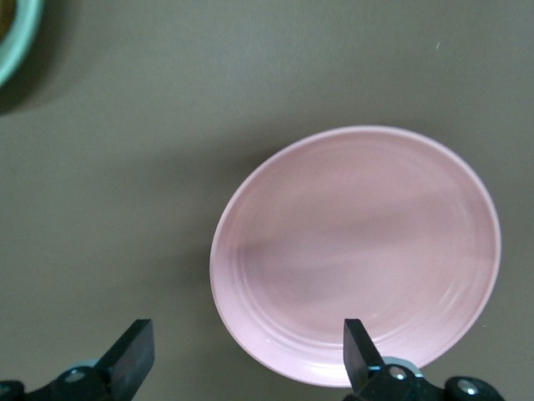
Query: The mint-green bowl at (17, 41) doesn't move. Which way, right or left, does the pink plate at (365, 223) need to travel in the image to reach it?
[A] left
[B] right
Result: [A] left
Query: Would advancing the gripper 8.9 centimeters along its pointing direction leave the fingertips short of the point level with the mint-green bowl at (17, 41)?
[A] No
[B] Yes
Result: [A] No
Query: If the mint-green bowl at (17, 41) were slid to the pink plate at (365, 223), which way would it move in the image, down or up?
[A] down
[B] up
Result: [A] down
